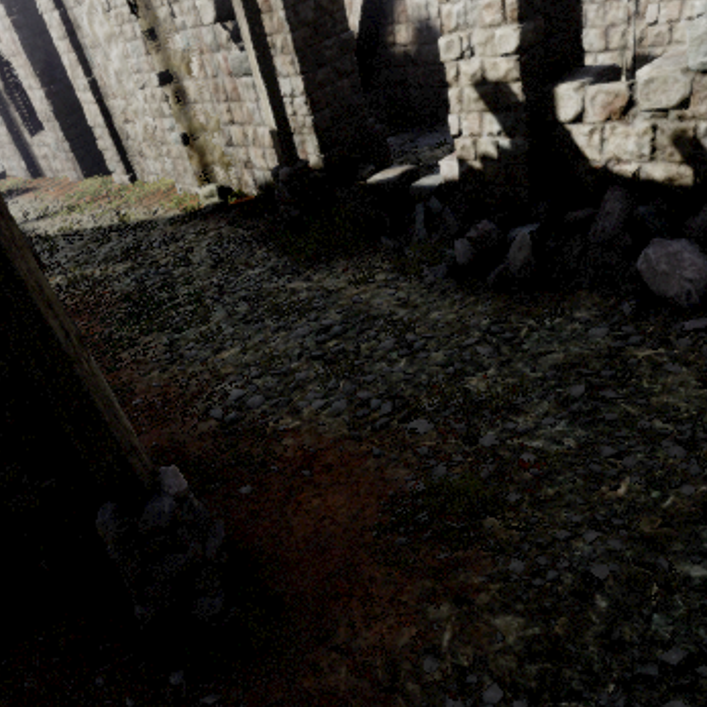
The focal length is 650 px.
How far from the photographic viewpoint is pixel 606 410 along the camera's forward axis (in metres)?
6.26

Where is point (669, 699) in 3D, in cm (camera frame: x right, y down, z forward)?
(185, 204, 369)

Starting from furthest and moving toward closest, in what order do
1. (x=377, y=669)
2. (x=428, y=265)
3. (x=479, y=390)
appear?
(x=428, y=265), (x=479, y=390), (x=377, y=669)

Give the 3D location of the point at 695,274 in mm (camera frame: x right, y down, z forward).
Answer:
(3672, -780, 7592)

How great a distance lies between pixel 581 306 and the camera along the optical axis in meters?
8.09

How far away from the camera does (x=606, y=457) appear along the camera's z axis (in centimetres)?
568

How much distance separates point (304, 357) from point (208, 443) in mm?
1892

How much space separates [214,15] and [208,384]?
8865 mm

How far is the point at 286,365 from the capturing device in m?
8.40

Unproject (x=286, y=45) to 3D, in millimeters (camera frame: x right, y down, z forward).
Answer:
(-1224, -5181, 12237)

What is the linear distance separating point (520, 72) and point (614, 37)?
6.14 meters

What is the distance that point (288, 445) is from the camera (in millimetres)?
6813

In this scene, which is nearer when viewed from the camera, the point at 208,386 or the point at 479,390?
the point at 479,390

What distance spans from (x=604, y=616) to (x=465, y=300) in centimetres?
522

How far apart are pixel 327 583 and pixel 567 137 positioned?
23.0 ft

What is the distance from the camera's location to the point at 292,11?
470 inches

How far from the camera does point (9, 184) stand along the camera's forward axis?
2618 centimetres

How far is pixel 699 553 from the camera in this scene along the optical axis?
15.1ft

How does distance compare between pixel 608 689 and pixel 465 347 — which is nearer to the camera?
pixel 608 689

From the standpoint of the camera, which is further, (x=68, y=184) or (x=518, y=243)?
(x=68, y=184)

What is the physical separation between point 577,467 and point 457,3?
6.55 meters

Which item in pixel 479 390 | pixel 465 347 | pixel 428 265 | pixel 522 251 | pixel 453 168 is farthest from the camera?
pixel 453 168

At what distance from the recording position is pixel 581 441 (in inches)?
234
